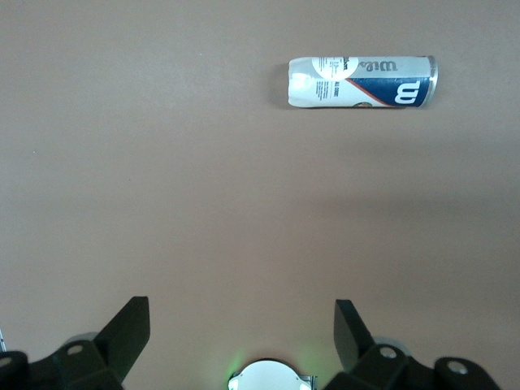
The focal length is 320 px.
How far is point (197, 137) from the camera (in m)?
0.581
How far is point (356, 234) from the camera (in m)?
0.608
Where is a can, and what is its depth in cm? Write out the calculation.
Location: (322, 81)
Edges: (288, 81), (436, 81)
Size in pixels = 436 - 288 = 148 px
Physical size: about 21.6 cm
Distance from the camera = focal length * physical size / size in pixels = 320 * 21.6 / 148 = 46.7 cm
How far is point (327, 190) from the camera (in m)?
0.589
